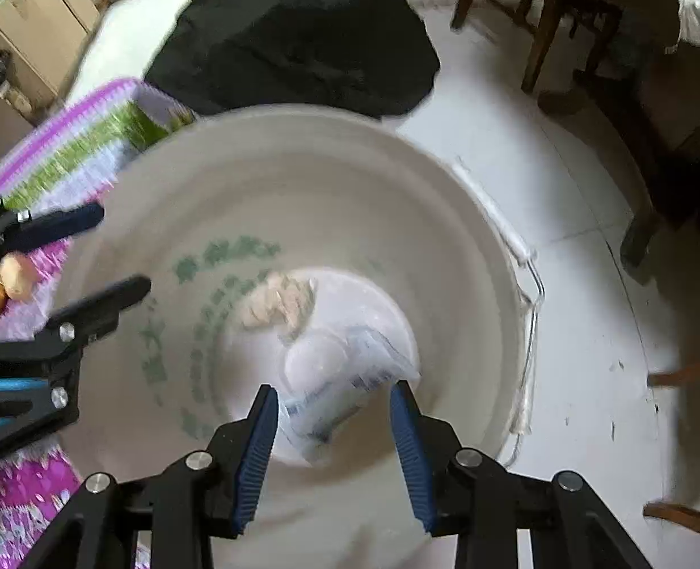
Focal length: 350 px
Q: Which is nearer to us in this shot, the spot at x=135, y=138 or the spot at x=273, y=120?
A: spot at x=273, y=120
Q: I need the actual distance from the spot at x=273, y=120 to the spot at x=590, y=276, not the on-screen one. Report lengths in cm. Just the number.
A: 83.2
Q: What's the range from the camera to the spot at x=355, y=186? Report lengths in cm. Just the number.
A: 20.1
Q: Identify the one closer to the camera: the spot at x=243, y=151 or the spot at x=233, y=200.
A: spot at x=243, y=151
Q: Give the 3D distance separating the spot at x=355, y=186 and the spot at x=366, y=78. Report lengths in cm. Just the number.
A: 77.5
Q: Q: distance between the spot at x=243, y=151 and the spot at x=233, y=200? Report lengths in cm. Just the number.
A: 5.3
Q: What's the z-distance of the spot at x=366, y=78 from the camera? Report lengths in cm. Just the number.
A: 80.1
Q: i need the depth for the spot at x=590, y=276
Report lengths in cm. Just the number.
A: 70.6
